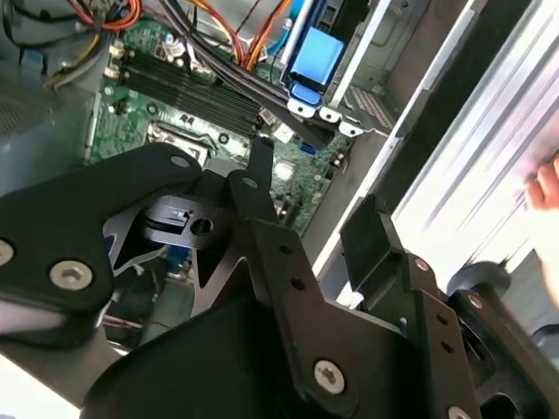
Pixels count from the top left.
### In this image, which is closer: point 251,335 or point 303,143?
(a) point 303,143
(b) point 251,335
b

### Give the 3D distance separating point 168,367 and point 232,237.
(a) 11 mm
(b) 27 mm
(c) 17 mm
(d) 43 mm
d

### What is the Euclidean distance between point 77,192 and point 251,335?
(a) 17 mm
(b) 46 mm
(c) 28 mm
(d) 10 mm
b

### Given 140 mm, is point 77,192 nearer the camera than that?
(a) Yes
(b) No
a

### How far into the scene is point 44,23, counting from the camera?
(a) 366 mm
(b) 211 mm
a

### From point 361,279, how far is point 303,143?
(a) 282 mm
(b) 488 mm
a

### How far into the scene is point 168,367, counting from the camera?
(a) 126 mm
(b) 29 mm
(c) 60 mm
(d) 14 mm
c

